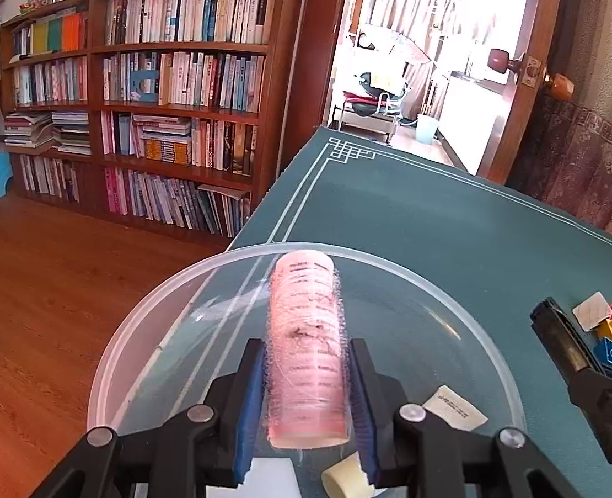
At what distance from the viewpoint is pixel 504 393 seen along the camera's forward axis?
0.157 metres

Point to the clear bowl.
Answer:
[488, 344]

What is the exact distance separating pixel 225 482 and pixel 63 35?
6.046ft

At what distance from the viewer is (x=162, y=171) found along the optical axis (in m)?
1.287

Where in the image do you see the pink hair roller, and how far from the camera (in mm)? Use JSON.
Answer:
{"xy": [307, 350], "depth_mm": 100}

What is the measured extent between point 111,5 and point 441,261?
1.523m

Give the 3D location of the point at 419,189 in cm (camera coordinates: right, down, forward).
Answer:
(14.9, -7.9, 42.2)

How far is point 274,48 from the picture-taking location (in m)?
0.949

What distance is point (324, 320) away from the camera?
0.357ft

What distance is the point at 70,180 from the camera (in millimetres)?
1431

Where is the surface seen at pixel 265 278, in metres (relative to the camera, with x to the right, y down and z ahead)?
(-0.027, 0.020, 0.224)

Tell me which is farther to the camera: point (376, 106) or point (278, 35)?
point (376, 106)

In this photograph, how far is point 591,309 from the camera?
10.09 inches

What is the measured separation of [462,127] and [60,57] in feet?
11.296

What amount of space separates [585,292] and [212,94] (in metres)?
1.236

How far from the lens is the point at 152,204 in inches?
56.06

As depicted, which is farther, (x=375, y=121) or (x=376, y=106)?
(x=375, y=121)

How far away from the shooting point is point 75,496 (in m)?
0.044

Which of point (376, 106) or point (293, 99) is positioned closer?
point (293, 99)
